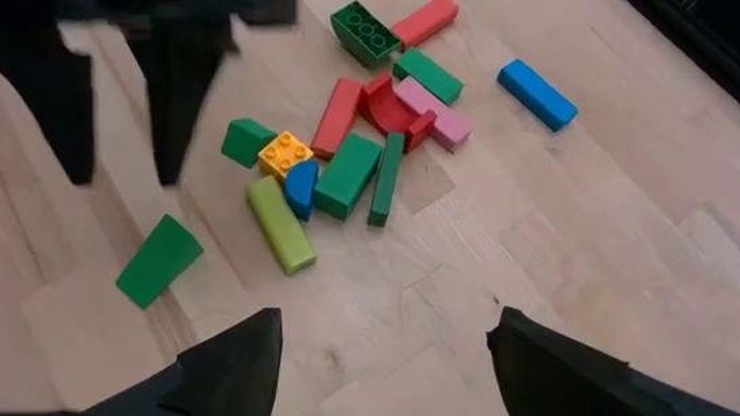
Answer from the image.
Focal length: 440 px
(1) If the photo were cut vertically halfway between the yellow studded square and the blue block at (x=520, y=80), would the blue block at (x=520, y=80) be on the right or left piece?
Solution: Right
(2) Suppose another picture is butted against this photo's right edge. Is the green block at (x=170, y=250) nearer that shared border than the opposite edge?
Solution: No
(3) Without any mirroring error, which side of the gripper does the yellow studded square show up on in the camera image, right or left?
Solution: Left
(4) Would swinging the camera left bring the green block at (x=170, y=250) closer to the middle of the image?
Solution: Yes
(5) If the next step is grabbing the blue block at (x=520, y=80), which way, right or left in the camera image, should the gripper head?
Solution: Right
